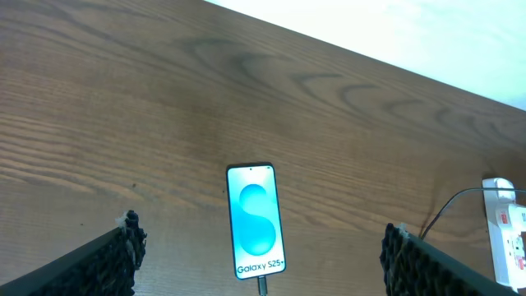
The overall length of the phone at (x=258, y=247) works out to 16.0 centimetres.
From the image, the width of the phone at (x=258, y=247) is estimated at 7.5 centimetres.
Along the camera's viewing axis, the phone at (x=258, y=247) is 38.3 centimetres out.
